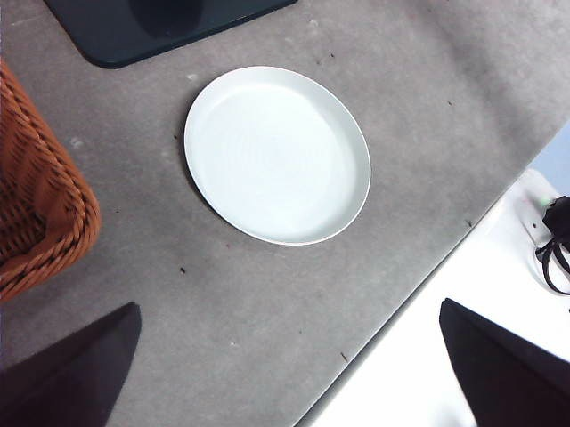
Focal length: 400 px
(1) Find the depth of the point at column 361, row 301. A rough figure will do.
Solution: 15 in.
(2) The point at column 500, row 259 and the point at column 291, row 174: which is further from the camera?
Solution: The point at column 500, row 259.
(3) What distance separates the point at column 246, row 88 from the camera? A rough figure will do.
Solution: 16 in.
